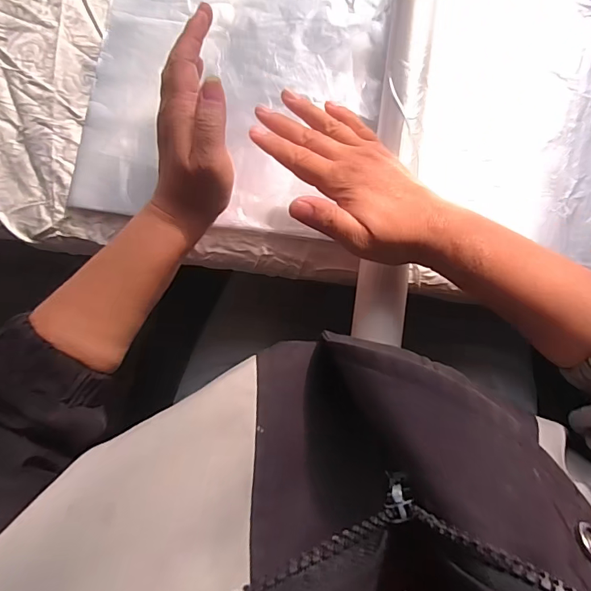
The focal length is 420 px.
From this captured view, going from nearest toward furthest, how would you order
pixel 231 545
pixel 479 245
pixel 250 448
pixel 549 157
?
1. pixel 231 545
2. pixel 250 448
3. pixel 479 245
4. pixel 549 157

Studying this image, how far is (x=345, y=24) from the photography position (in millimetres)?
348

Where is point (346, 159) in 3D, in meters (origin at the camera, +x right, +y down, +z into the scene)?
(0.035, -0.093, 0.270)

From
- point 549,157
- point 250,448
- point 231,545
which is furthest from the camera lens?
point 549,157

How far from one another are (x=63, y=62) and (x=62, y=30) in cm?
3.1

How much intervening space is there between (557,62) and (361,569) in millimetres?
411

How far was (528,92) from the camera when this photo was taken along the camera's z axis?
34.1cm

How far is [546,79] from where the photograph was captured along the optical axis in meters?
0.339

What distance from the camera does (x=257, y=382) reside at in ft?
0.723

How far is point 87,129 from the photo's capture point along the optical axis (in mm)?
374

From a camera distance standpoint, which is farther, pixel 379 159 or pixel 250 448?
pixel 379 159

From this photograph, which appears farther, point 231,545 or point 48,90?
point 48,90

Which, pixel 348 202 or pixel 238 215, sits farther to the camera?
pixel 238 215

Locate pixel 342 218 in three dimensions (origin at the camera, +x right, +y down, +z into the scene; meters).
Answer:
(0.030, -0.051, 0.258)

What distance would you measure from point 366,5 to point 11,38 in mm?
332

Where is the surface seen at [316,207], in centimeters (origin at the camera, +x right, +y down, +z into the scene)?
(1.4, -5.6, 25.4)

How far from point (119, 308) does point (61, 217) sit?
0.154 metres

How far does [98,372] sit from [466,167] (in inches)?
12.66

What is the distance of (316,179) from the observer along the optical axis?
26.9cm

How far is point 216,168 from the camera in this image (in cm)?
26.2

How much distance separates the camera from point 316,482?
204 millimetres

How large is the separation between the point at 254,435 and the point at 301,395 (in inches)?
1.25

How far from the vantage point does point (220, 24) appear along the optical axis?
357 millimetres
